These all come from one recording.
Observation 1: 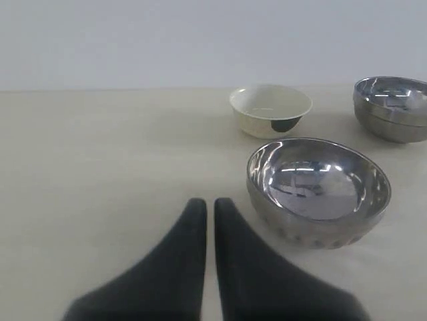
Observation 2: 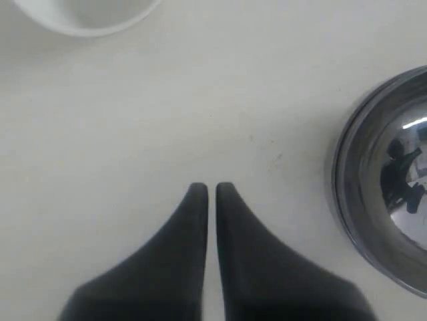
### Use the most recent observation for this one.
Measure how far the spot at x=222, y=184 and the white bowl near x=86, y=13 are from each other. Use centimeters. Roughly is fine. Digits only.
18

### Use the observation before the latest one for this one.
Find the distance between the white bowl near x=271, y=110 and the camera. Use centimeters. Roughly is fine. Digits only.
56

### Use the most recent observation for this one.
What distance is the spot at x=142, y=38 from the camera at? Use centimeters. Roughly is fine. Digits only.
27

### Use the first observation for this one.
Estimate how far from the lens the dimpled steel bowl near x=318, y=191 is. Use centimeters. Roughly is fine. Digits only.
34

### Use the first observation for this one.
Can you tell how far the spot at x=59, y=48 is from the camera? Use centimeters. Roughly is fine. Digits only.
62

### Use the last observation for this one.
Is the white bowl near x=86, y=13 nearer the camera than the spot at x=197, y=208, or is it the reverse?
spot at x=197, y=208

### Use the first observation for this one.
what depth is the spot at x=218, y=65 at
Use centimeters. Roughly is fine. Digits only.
65

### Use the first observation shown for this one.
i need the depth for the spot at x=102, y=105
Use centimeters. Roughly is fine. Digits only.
59

